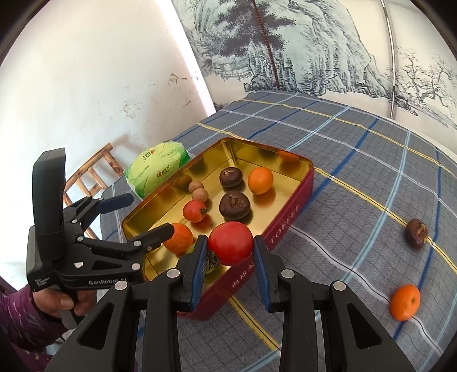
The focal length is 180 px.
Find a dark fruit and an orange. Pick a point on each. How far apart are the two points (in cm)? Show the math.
Dark fruit: pixel (235, 204), depth ≈ 22.4 cm
Orange: pixel (260, 177), depth ≈ 23.7 cm
Difference in the image plane ≈ 5.0 cm
Depth difference = 23.7 - 22.4 = 1.3 cm
Total distance = √(difference in the image plane² + depth difference²) = √(5.0² + 1.3²) = 5.2 cm
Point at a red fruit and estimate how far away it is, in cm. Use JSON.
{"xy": [230, 239], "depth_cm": 10.8}
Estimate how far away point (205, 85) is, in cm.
93.4
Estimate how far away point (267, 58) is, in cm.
56.9
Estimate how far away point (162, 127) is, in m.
0.966
